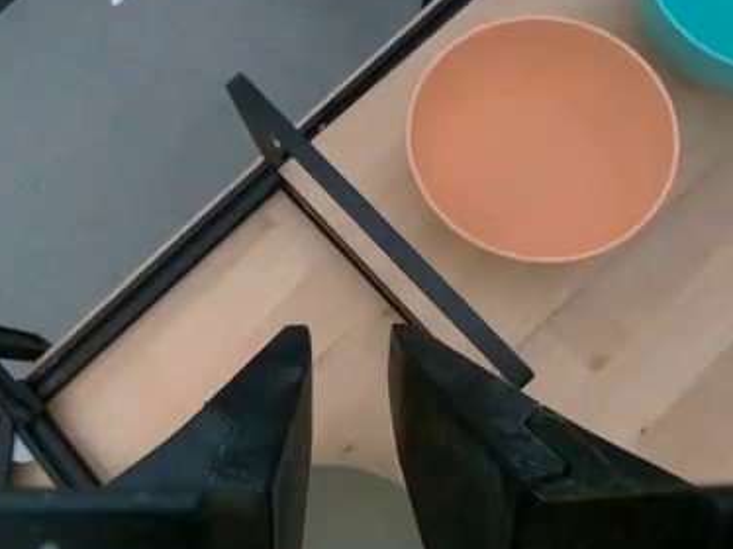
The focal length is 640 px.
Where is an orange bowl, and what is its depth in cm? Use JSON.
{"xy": [541, 134], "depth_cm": 40.6}
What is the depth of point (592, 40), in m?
0.364
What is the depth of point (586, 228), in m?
0.368
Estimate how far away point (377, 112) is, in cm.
45.2
